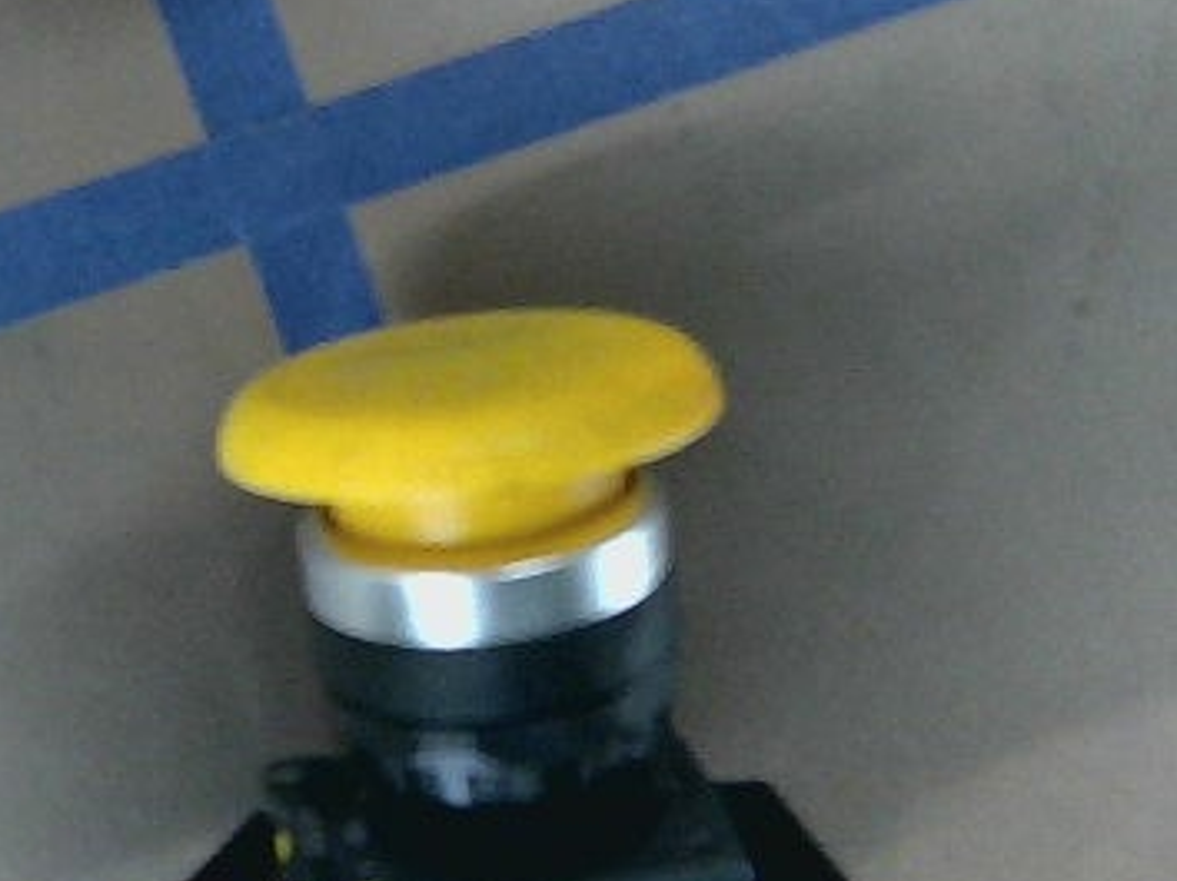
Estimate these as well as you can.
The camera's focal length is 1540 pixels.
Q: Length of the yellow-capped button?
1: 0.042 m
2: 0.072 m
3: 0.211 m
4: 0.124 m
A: 1
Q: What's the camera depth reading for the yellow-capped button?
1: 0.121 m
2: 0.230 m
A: 1
